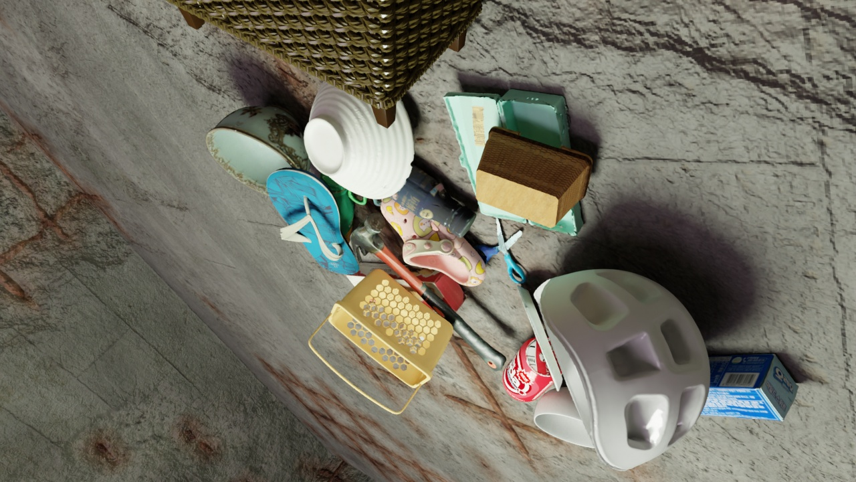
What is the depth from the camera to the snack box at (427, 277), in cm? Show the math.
Edges: (346, 275), (462, 304)
True size parallel to the image plane: about 21.7 cm
Size in pixels = sqrt((462 - 346)^2 + (304 - 275)^2) = 120 px
Focal length: about 610 px
Distance = focal length * true size / size in pixels = 610 * 21.7 / 120 = 110.3 cm
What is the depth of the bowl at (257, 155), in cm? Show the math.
Edges: (217, 162), (294, 119)
True size parallel to the image plane: about 13.5 cm
Size in pixels = sqrt((294 - 217)^2 + (162 - 119)^2) = 88 px
Distance = focal length * true size / size in pixels = 610 * 13.5 / 88 = 93.6 cm
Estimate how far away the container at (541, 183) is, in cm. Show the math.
Edges: (479, 161), (584, 196)
True size parallel to the image plane: about 11.4 cm
Size in pixels = sqrt((584 - 479)^2 + (196 - 161)^2) = 111 px
Distance = focal length * true size / size in pixels = 610 * 11.4 / 111 = 62.6 cm
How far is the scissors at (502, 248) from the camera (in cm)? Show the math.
Edges: (496, 218), (520, 284)
True size parallel to the image plane: about 9.8 cm
Size in pixels = sqrt((520 - 496)^2 + (284 - 218)^2) = 70 px
Distance = focal length * true size / size in pixels = 610 * 9.8 / 70 = 85.4 cm
